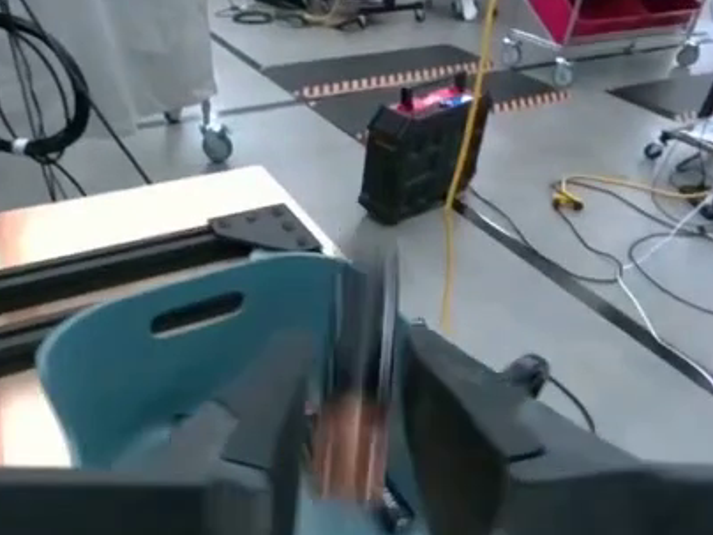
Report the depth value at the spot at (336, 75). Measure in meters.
About 3.220 meters from the camera.
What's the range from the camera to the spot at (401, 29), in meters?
About 4.118 meters from the camera.
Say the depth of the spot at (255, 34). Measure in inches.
Around 147.1 inches.
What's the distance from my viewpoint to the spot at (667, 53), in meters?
Roughly 4.081 meters.
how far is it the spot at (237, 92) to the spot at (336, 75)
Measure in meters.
My estimate is 0.617 meters.
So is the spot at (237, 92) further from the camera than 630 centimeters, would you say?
No
